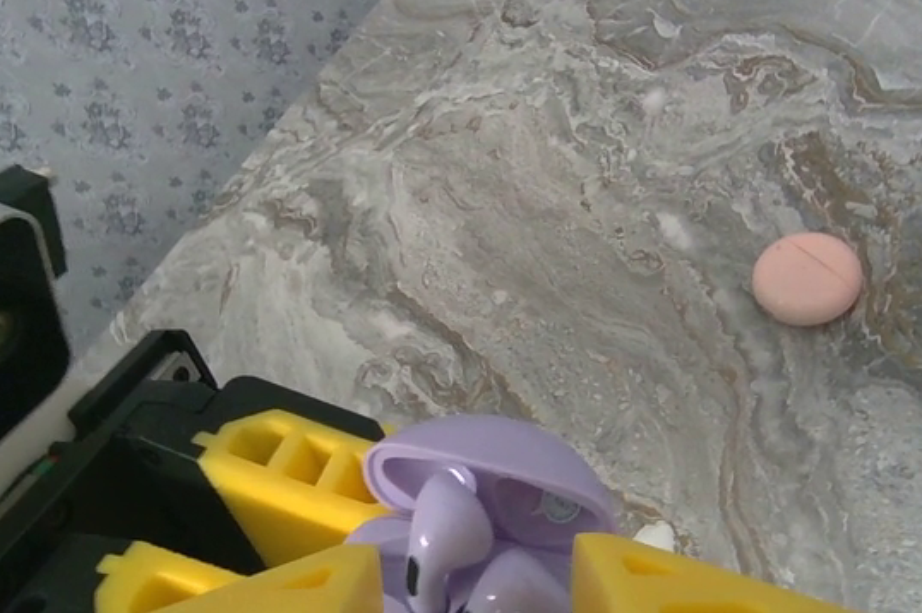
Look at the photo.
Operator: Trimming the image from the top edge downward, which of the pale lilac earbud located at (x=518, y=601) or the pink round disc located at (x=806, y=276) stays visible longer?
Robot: The pale lilac earbud.
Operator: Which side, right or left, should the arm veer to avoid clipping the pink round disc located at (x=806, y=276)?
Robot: Left.
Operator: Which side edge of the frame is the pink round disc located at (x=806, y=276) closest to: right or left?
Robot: Right.
